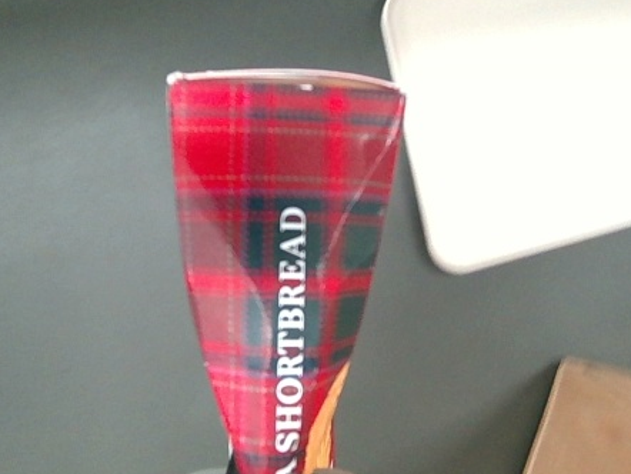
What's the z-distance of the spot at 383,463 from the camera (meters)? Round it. Around 0.56 meters.
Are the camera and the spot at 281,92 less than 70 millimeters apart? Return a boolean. False
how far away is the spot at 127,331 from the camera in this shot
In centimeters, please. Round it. Around 51 centimeters.
